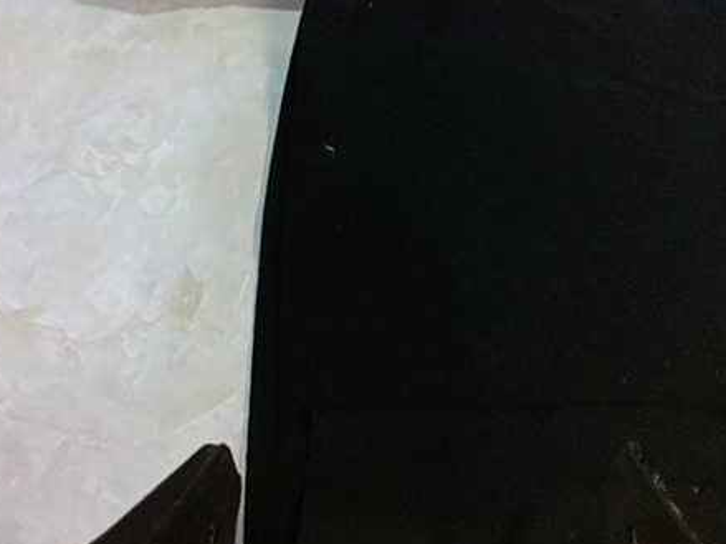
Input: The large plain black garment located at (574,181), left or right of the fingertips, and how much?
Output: 2.8 in right, roughly.
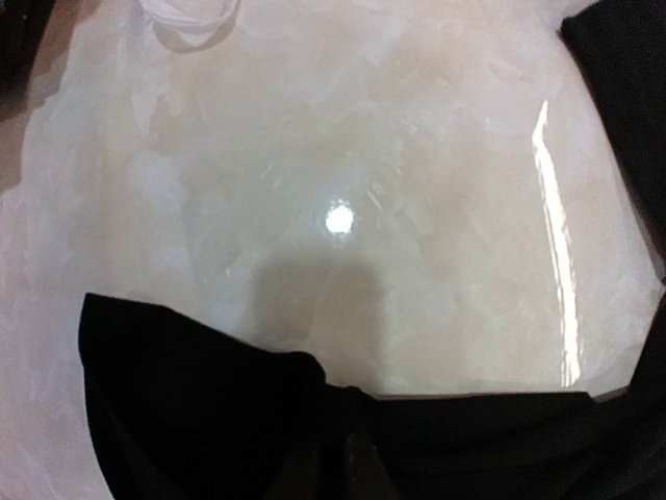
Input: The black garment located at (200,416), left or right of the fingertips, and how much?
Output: 1.6 in left, roughly.
